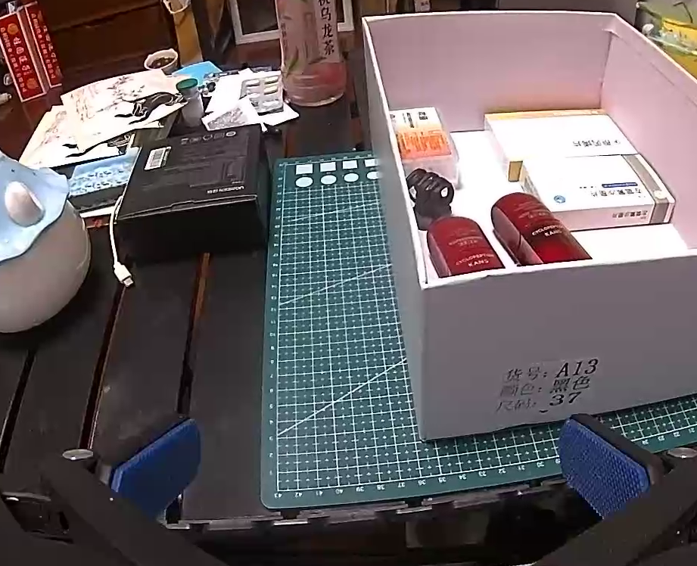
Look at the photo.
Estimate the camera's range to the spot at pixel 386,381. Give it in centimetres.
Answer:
29.9 cm
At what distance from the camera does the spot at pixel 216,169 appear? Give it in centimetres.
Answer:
38.2 cm
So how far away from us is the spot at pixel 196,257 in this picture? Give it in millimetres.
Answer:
387 mm
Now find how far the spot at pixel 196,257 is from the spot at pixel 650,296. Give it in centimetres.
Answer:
29.3 cm
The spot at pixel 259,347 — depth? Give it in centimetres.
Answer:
32.5 cm
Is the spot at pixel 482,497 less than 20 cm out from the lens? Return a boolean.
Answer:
false
